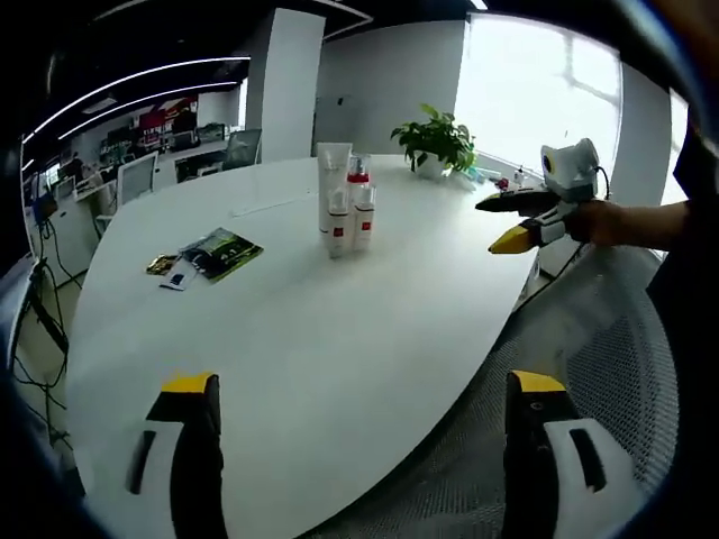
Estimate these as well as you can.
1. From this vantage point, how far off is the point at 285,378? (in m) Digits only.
0.215
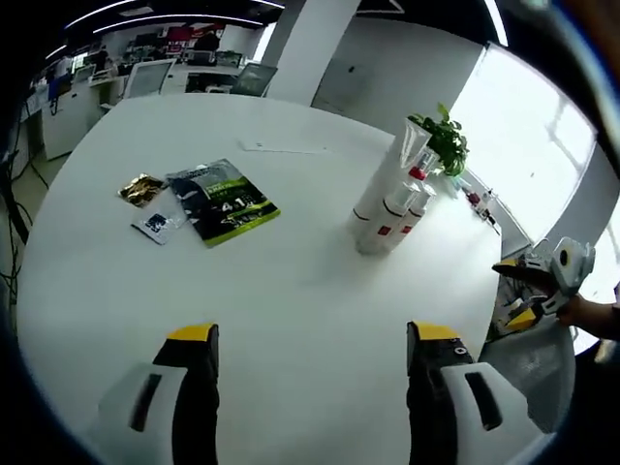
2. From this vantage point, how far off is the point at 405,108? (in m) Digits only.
2.139
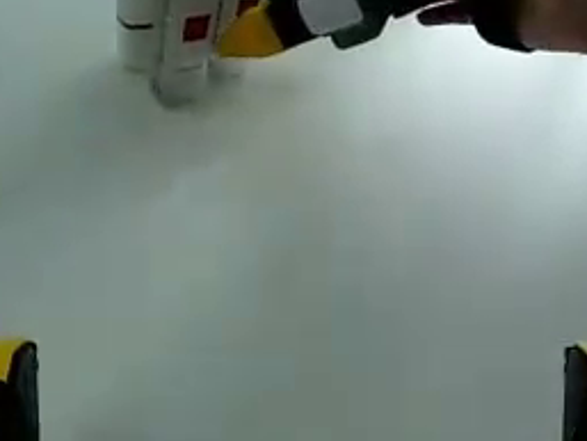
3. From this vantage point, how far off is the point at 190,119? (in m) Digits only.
0.263
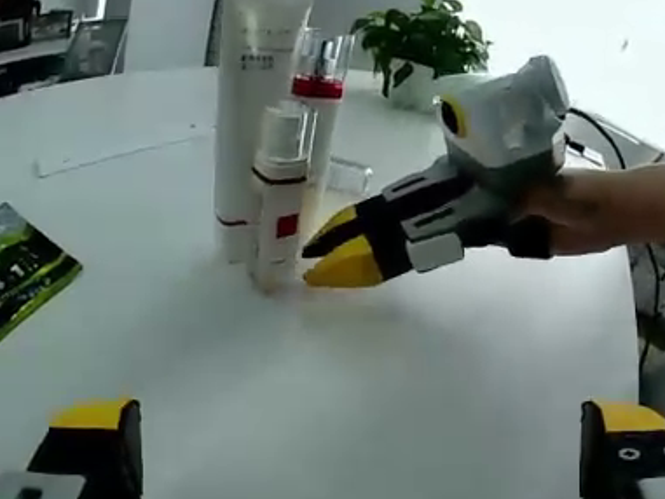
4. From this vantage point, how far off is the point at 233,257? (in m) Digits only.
0.262
